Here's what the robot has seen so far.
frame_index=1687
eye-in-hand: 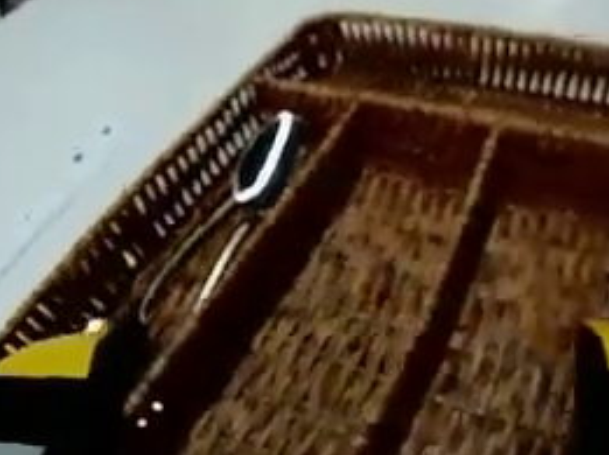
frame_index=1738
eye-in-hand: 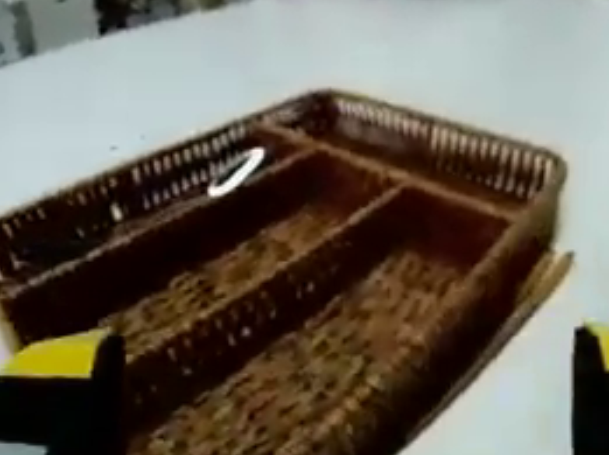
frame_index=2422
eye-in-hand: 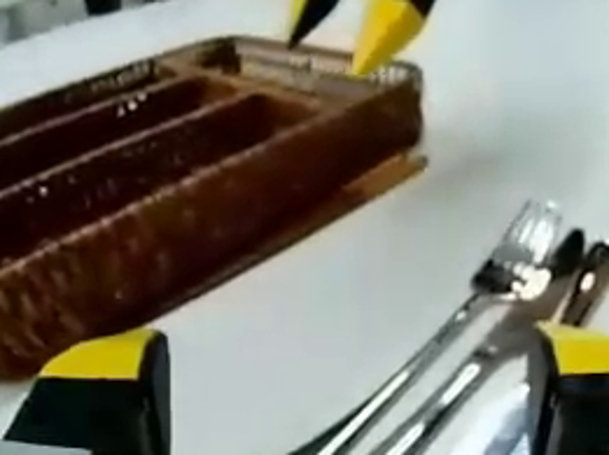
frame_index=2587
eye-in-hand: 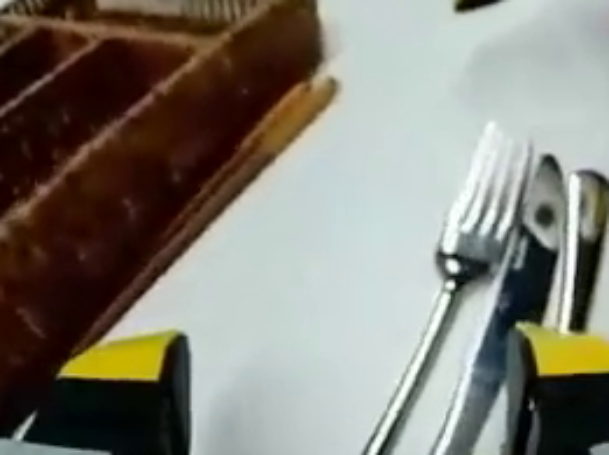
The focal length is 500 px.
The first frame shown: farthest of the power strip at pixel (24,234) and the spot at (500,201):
power strip at pixel (24,234)
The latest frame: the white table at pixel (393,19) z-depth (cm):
31.3
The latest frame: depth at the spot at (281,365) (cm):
15.9
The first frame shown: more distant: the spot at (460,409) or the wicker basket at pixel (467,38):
wicker basket at pixel (467,38)
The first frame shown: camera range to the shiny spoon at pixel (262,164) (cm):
28.4
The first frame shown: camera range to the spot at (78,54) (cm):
52.5
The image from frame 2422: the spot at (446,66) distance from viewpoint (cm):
50.6
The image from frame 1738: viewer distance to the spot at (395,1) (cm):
115.0
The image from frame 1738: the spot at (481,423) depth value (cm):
22.1
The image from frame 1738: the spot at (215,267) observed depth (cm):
32.3
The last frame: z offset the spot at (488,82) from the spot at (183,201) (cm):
4.0
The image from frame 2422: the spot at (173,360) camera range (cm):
20.7
